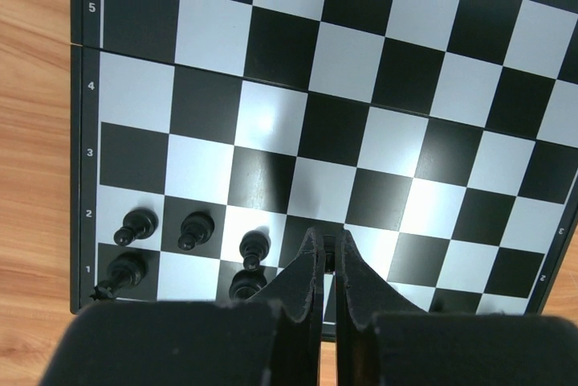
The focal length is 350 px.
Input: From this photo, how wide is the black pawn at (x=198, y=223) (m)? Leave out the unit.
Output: 0.015
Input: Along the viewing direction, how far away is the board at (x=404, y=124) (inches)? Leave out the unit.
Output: 7.0
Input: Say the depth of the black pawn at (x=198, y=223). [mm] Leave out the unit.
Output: 176
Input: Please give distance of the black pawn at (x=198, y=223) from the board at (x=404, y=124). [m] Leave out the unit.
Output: 0.116
